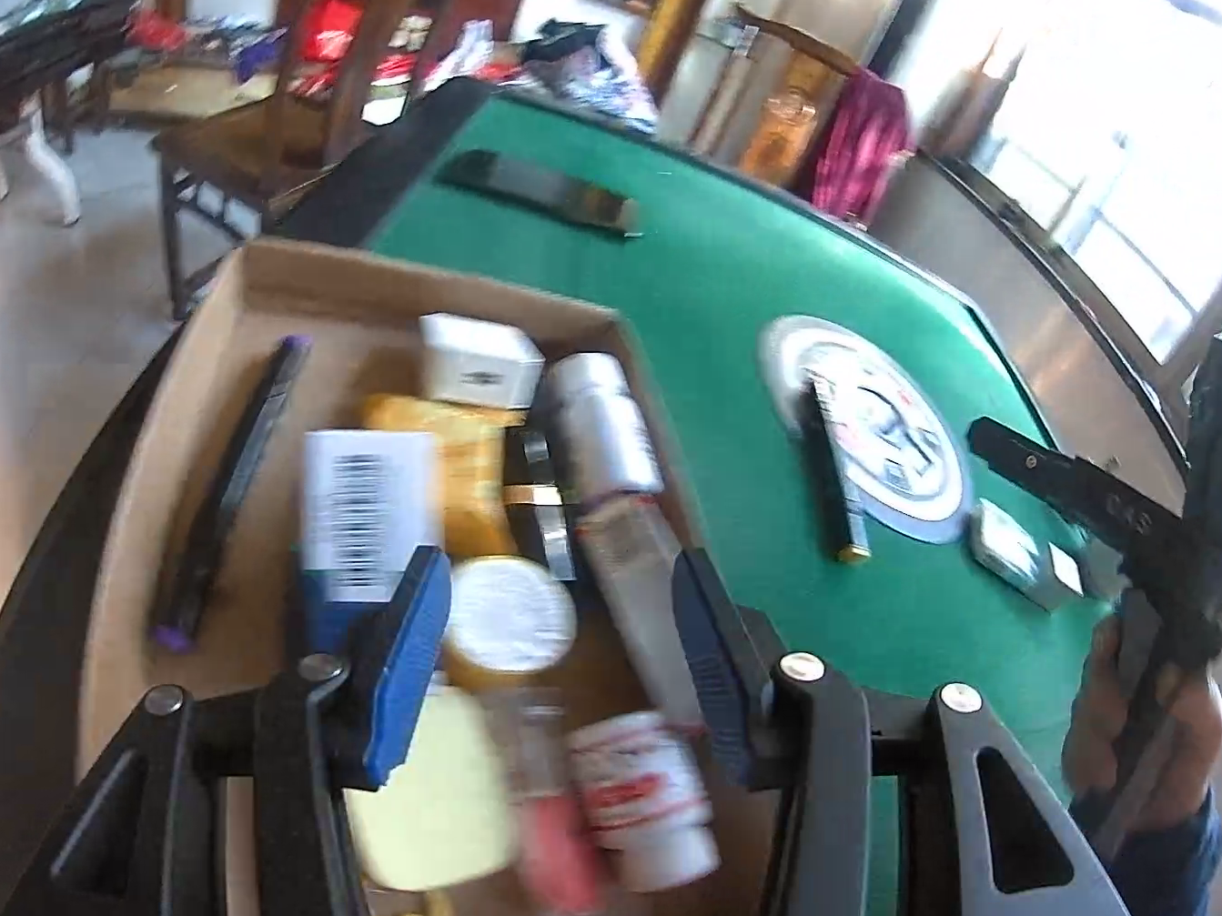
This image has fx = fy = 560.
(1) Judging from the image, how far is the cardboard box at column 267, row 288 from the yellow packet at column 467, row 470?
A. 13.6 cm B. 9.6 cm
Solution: A.
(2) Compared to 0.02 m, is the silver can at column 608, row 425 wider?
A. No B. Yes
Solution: B.
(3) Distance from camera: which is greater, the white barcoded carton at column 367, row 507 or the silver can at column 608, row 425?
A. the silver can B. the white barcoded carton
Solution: A.
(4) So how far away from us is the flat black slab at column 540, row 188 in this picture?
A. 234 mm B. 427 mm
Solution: B.
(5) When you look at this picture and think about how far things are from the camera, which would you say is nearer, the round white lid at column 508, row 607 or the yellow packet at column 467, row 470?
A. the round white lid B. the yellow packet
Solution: A.
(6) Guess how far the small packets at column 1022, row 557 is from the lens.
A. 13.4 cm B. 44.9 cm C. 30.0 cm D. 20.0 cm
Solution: C.
